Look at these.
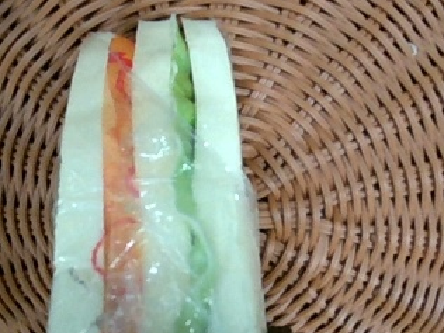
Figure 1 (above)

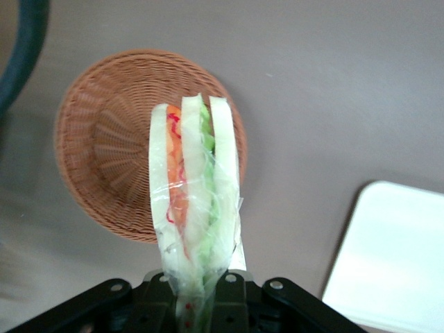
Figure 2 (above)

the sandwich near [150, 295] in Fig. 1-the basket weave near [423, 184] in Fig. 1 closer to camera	the sandwich
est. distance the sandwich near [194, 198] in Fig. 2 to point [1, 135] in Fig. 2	50.4 centimetres
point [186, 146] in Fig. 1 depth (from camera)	14.7 centimetres
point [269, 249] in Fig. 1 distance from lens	20.3 centimetres
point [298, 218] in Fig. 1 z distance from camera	20.1 centimetres
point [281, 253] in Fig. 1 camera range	20.4 centimetres
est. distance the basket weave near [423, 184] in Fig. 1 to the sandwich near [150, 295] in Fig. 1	11.4 centimetres
